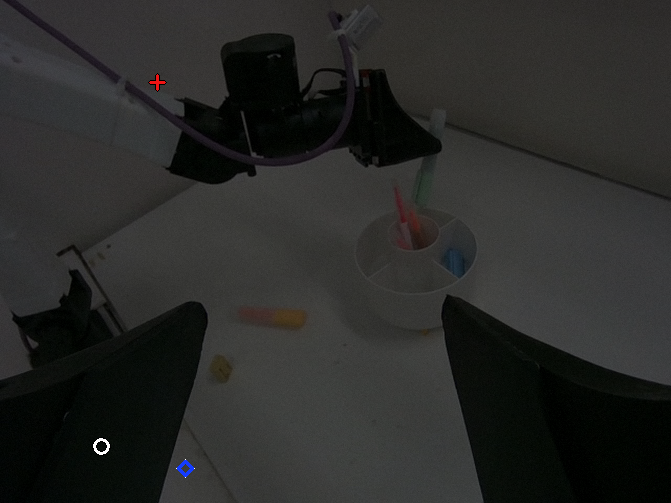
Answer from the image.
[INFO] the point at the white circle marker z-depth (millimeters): 85
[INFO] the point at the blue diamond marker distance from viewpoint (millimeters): 461
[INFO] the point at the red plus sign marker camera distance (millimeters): 758
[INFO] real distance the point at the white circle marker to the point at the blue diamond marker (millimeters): 444
